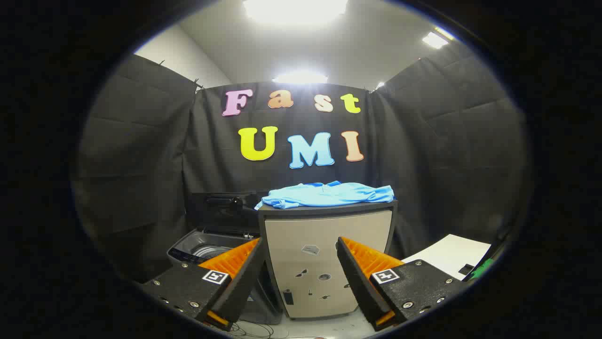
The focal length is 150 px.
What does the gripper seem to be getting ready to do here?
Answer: Probably handle the cloth
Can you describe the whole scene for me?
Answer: A two-fingered gripper with orange parts faces a small light-fronted cabinet with a blue cloth lying on top. Dark curtains surround the area, and colorful letters on the back one spell "Fast UMI". Bright lights shine from the ceiling, and an open dark case sits to the left of the cabinet.
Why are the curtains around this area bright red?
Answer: They aren't red; they're black.
Need depth of the beige cabinet @ (324, 263) from the camera.
Answer: 39.9 cm
